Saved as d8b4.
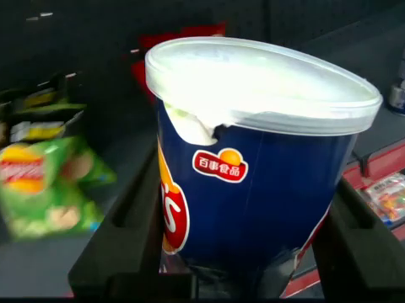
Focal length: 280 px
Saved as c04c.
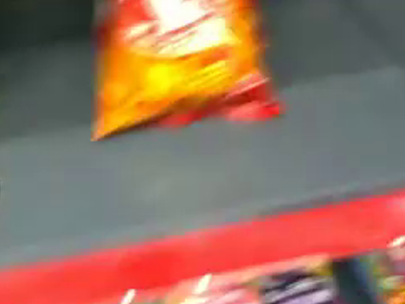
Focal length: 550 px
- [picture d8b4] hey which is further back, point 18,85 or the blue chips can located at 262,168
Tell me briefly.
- The more distant is point 18,85.
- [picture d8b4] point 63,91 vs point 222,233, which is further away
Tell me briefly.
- Point 63,91 is deeper.
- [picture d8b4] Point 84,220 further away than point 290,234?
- Yes
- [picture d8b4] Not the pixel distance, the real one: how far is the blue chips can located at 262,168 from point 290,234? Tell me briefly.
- ~1.1 inches
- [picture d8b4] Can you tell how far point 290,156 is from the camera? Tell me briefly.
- I'd estimate 2.9 inches.
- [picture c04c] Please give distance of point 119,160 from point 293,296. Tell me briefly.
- It comes to 17.3 inches.
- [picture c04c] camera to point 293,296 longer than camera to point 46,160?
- Yes
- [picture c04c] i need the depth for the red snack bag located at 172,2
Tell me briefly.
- About 16.0 inches.
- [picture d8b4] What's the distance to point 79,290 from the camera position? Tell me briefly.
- Around 2.8 inches.
